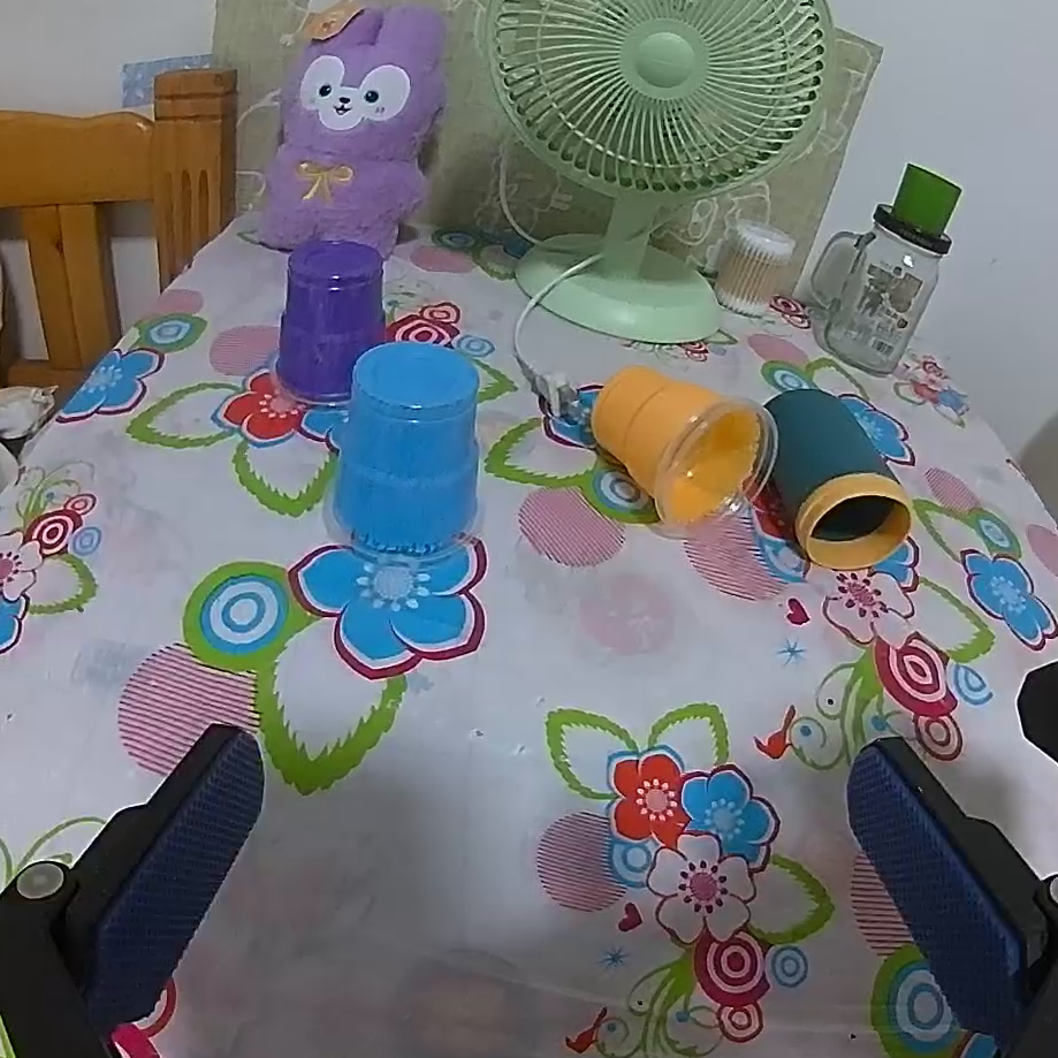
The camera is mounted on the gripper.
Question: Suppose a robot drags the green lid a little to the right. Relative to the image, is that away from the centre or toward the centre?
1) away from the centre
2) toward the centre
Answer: 1) away from the centre

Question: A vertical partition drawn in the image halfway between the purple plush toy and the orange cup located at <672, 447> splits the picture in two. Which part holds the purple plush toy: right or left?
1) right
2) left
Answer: 2) left

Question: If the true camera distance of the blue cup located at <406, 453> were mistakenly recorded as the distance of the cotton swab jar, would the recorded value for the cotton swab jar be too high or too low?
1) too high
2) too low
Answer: 2) too low

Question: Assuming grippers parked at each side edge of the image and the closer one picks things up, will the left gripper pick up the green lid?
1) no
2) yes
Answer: 1) no

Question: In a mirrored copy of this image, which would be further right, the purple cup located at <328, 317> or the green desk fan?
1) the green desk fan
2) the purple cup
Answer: 2) the purple cup

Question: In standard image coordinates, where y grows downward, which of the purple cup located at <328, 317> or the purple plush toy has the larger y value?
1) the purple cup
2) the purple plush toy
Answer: 1) the purple cup

